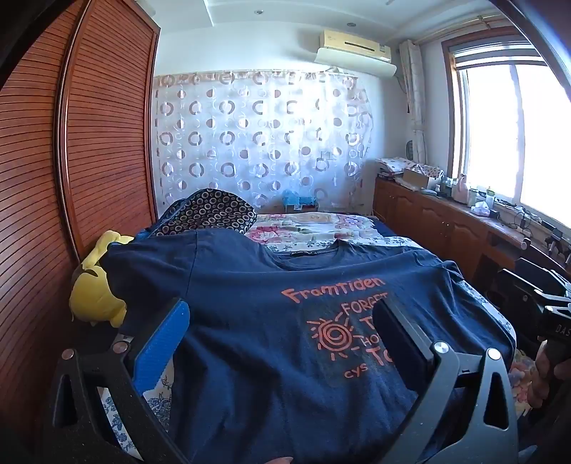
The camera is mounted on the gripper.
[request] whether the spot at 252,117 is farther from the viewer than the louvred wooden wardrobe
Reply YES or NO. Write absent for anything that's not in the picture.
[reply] YES
